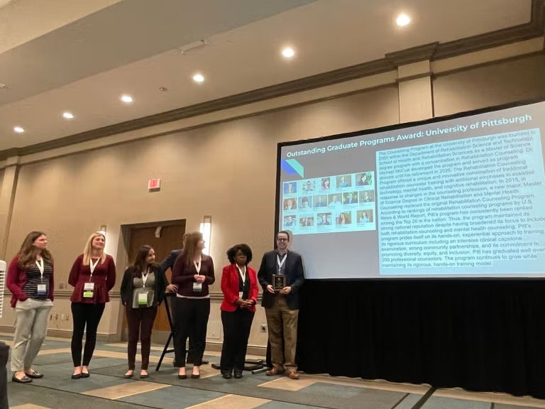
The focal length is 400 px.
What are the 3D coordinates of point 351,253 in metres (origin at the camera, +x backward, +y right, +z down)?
(-3.77, 0.74, 0.46)

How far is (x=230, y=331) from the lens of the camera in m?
3.71

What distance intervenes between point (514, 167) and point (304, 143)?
6.49 feet

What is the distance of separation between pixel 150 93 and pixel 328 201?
3727 mm

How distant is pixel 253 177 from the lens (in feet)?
19.3

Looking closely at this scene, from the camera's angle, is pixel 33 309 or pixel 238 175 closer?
pixel 33 309

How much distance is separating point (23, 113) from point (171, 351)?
5.49 meters

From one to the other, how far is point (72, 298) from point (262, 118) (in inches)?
145

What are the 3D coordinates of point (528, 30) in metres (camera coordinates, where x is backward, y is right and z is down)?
(-4.48, 2.84, -1.93)

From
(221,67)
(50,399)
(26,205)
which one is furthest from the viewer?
(26,205)

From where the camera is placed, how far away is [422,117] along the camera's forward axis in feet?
15.8

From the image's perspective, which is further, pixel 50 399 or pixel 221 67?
pixel 221 67

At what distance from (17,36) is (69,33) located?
74 centimetres

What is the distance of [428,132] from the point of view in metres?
3.69

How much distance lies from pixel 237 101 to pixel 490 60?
3.44 m

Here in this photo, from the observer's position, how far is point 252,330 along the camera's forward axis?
5.38 meters

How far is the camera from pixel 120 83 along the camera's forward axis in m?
5.98

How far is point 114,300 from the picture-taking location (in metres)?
6.75

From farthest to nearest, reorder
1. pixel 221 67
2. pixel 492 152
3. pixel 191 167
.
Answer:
pixel 191 167 > pixel 221 67 > pixel 492 152

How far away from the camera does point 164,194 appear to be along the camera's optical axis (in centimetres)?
667

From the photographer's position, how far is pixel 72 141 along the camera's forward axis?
805cm

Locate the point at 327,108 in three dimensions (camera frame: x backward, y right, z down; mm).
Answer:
(-5586, 761, -1321)

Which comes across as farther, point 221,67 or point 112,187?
point 112,187
